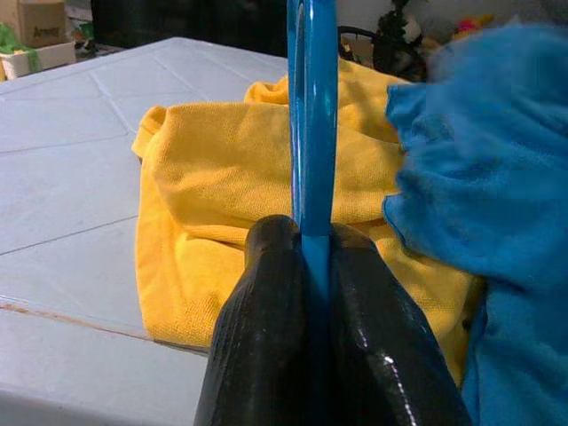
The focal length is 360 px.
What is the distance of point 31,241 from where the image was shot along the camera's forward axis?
0.589 feet

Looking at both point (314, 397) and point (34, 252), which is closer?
point (314, 397)

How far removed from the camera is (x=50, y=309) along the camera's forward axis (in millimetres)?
149

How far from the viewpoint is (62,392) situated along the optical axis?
12.6 cm

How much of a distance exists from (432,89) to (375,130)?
40mm

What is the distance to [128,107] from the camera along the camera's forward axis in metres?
0.361

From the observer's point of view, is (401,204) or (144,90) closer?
(401,204)

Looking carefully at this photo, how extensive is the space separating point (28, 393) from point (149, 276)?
0.197ft

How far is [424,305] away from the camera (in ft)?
0.483

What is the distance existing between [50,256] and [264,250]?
14.6 centimetres

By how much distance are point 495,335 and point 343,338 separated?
115 millimetres

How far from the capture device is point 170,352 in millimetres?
143

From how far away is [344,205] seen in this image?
0.185m

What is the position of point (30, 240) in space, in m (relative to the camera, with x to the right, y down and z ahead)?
(-0.128, 0.014, 0.181)

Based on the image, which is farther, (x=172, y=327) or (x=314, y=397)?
(x=172, y=327)

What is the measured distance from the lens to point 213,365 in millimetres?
61

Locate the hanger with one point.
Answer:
[311,116]

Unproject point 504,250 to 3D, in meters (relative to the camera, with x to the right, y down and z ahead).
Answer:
(0.092, 0.016, 0.150)
